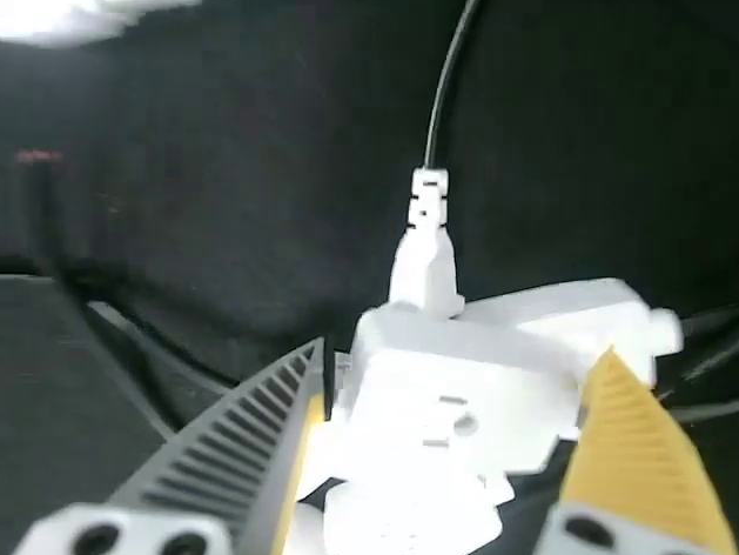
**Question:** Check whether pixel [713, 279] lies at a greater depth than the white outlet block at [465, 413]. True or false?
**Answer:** true

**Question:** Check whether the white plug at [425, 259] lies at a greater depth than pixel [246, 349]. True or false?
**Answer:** false

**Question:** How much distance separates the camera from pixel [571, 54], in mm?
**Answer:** 124

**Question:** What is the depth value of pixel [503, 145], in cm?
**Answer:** 13

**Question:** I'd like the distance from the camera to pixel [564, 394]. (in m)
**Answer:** 0.12

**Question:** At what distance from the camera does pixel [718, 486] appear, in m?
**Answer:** 0.18

